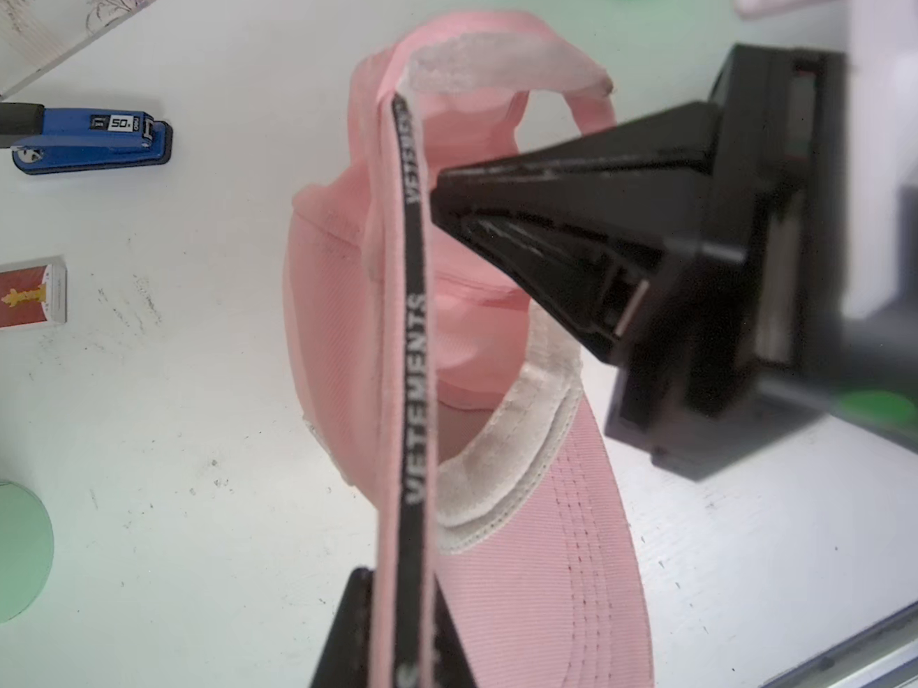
**Does reaching the pink fabric baseball cap mean moving the hand left or right?**
right

**How far ahead of your fingertips is the pink fabric baseball cap, counting only the way the gripper faces? Use cm. Leave out the unit.**
5

